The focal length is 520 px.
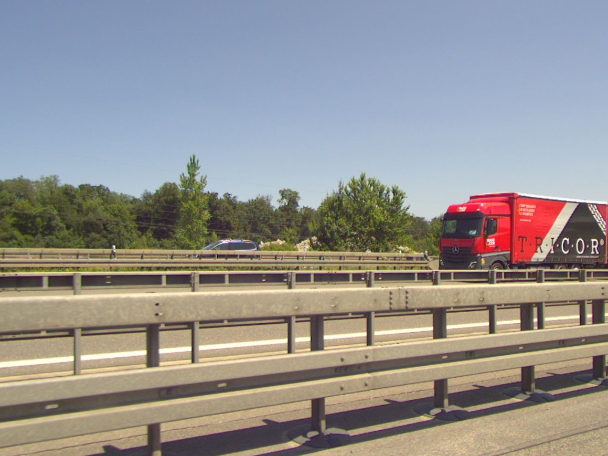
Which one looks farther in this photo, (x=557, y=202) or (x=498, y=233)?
(x=557, y=202)

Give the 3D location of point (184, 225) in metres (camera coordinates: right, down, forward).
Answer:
(-17.19, -0.38, 73.65)

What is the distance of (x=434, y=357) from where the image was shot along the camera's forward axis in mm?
4238

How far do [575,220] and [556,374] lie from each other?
23997 mm

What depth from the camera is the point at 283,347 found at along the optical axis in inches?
266

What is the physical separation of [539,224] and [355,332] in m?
19.9

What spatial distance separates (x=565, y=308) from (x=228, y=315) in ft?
40.7

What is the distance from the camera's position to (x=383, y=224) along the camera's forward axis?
4796 centimetres

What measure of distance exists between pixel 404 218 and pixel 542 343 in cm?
4489

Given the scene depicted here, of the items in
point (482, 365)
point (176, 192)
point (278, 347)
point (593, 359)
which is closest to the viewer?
point (482, 365)

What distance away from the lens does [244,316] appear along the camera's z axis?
3638mm

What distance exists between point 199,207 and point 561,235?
57.5 metres

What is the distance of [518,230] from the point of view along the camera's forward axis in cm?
2501

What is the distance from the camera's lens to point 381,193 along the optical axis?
163 ft

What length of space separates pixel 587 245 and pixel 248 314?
95.1ft

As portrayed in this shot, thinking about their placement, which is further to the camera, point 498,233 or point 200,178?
point 200,178

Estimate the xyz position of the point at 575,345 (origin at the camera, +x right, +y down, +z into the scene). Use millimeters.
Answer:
(2697, 1128, 5223)

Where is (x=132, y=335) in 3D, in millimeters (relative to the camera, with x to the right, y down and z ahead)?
(-1120, 671, 3312)

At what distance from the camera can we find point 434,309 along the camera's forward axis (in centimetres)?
468

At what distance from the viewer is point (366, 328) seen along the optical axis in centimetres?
963

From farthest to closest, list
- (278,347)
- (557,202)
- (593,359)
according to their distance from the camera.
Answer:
(557,202), (278,347), (593,359)

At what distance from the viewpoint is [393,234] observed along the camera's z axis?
163 feet

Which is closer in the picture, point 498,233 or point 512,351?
point 512,351
